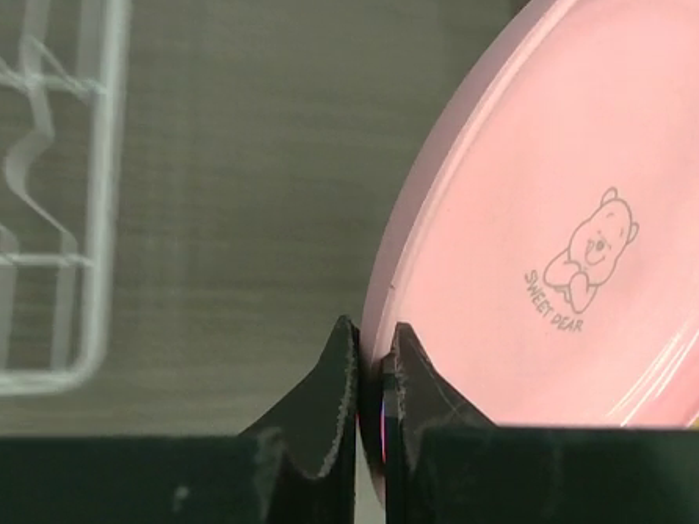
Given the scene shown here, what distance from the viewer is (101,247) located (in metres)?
0.38

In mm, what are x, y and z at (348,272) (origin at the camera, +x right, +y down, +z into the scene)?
(0, 7, 415)

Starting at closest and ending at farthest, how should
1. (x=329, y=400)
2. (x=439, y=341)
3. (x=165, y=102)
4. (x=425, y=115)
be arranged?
(x=329, y=400) → (x=439, y=341) → (x=165, y=102) → (x=425, y=115)

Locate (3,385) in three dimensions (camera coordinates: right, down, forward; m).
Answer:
(-0.186, 0.066, 0.343)

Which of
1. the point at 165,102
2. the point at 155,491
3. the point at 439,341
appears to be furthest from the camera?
the point at 165,102

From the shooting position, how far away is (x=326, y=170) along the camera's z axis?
0.43 metres

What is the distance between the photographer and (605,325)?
0.678ft

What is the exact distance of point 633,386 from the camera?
22.3 cm

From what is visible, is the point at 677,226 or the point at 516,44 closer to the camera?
the point at 516,44

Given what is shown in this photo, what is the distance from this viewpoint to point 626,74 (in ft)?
0.52

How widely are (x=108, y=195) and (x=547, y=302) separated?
295mm

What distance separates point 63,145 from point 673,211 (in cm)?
34.5

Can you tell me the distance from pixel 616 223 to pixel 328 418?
0.14m

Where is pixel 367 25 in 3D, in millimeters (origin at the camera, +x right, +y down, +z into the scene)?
(14, -183, 475)

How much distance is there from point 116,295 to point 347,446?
32.8 centimetres

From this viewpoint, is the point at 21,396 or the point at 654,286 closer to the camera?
the point at 654,286

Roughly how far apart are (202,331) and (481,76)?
11.75 inches

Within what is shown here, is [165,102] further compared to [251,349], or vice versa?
[165,102]

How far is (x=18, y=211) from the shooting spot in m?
0.37

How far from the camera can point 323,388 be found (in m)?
0.10

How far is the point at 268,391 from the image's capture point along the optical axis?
37.9 centimetres

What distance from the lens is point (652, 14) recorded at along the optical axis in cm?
14.9

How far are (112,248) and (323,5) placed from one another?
0.24 m
